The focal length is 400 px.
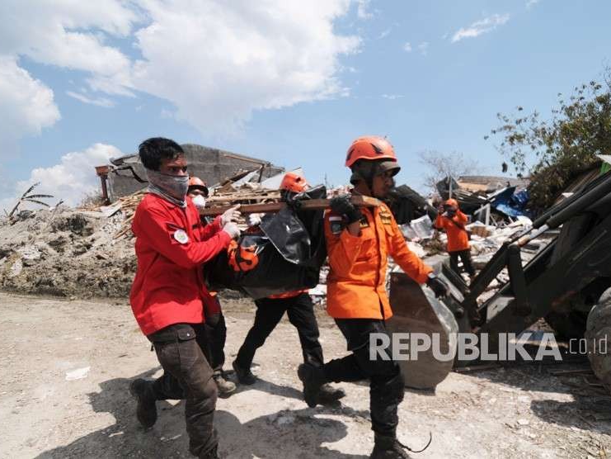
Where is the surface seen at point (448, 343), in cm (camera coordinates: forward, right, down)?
(313, 112, 89)

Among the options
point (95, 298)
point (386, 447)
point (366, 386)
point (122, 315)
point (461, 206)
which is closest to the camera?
point (386, 447)

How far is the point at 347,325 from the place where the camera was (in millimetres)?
2410

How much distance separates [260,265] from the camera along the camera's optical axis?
2515mm

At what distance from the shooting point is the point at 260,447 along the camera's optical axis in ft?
8.74

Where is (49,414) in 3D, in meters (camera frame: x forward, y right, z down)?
(3.23, -2.08, 1.50)

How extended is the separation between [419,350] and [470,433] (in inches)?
26.9

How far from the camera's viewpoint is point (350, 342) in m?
2.41

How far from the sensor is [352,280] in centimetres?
243

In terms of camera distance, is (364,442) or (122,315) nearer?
(364,442)

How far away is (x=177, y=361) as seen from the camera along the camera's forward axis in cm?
218

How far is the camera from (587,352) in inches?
113

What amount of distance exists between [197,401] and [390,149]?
6.15ft

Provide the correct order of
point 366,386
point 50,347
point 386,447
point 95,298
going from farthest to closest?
point 95,298
point 50,347
point 366,386
point 386,447

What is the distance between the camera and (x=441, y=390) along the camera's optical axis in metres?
3.28

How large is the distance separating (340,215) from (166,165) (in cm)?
107

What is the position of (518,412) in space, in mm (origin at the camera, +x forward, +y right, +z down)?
(2957, 1585, 1362)

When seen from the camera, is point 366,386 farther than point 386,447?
Yes

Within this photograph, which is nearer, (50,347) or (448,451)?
(448,451)

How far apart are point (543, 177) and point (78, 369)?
1436cm

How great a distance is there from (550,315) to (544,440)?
193 centimetres

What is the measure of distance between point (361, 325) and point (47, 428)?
2566mm

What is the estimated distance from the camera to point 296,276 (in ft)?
8.59
